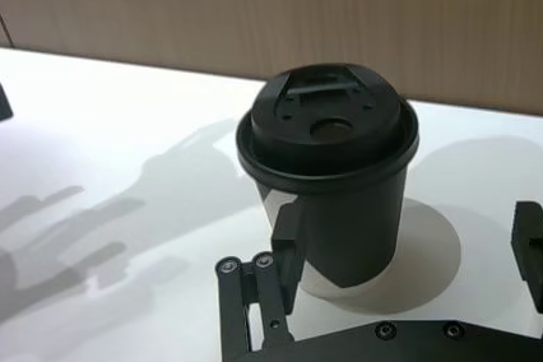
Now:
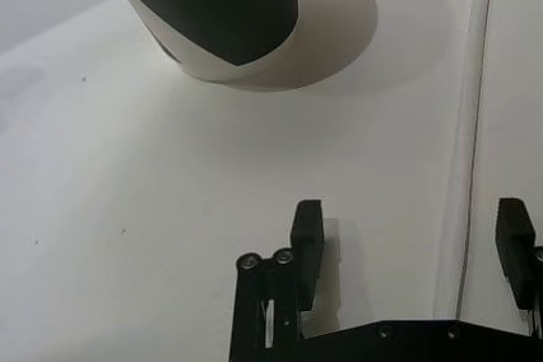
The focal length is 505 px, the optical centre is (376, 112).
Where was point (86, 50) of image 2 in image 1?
[223, 251]
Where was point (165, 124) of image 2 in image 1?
hidden
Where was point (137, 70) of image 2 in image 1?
hidden
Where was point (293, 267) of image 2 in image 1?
on the gripper
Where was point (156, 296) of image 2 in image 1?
out of view
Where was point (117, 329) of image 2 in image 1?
out of view
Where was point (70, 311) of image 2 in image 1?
out of view
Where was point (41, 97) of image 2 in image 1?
[184, 287]
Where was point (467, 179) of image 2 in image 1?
out of view
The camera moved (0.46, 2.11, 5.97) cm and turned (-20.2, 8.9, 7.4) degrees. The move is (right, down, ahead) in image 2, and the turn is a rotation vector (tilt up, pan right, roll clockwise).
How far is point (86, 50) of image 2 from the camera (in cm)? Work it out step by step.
Same point in image 1: (223, 251)
Lens distortion: small
With the camera's turn undone = (223, 251) rotated by (20.2, -8.9, -7.4) degrees = (149, 96)
Shift in x = 149 − 86 = 63 px
Pixels from centre = 149 − 376 = -227 px
Depth = (focal length × move right − pixels from centre × move ahead) ÷ shift = (505 × 0.46 − (-227) × 5.97) ÷ 63 = (232.3 − (-1355.19)) ÷ 63 = 1587.49 ÷ 63 = 25.2 cm
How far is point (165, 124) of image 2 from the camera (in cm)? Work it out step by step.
Same point in image 1: hidden, so can't triangulate
Estimated depth ≈ 21.3 cm
